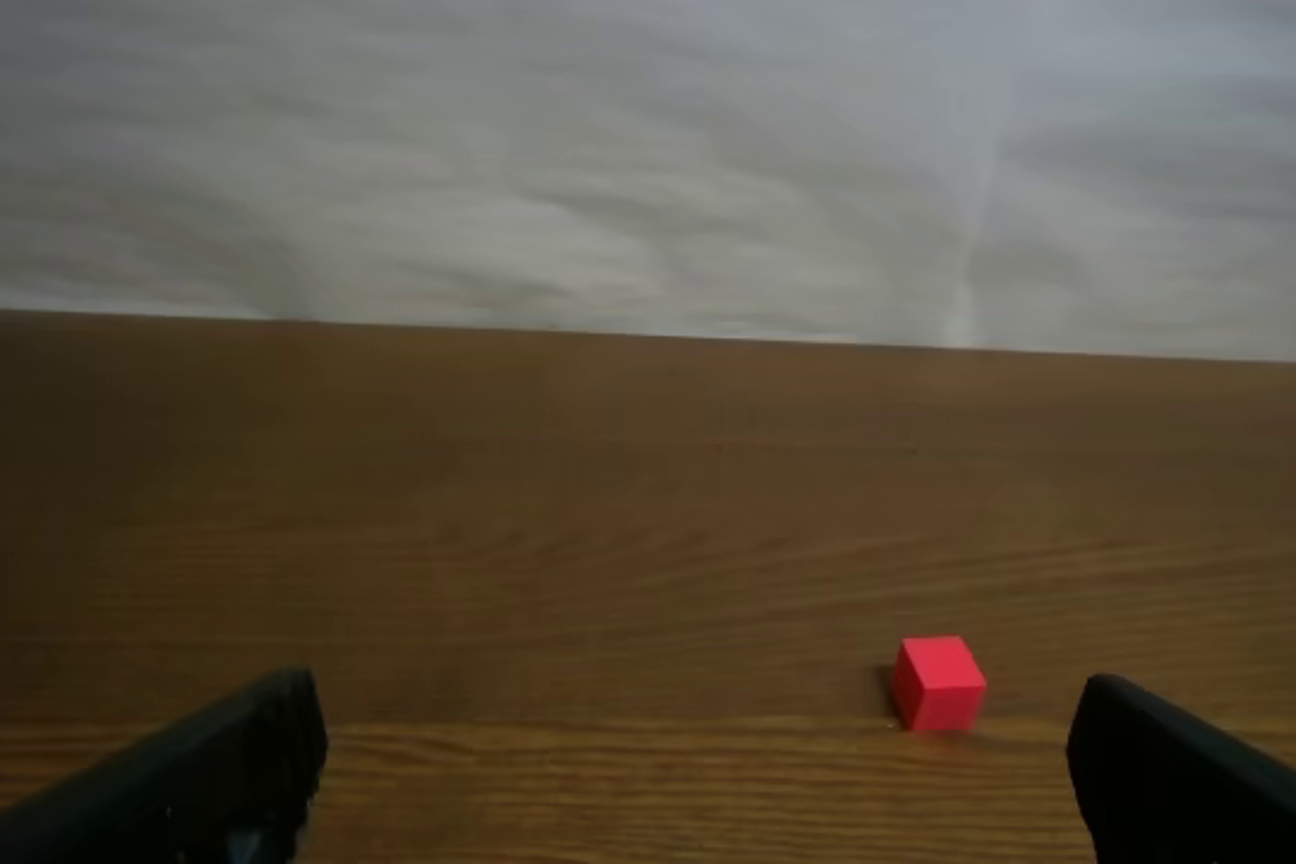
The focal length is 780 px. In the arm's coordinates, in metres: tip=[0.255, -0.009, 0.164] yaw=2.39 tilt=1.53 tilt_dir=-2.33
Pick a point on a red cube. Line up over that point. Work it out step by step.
Red cube: pixel (942, 685)
Where the gripper would land: below the image
Error right in the image ~ 0.099 m
Error up in the image ~ 0.154 m
Image right, in the arm's axes = (cos(yaw), sin(yaw)) = (cos(2.39), sin(2.39)) = (-0.731, 0.683)
Image up, in the arm's axes = (-sin(yaw), cos(yaw)) = (-0.683, -0.731)
Move = error right * image right + error up * image up = 0.099 * (-0.731, 0.683) + 0.154 * (-0.683, -0.731) = (-0.178, -0.045) m
Goal = tip + move = (0.255, -0.009) + (-0.178, -0.045) = (0.077, -0.054) m
Length of the move = sqrt((-0.178)**2 + (-0.045)**2) = 0.184 m
Already lined up (within 0.02 m)? 0.184 >= 0.02, so no
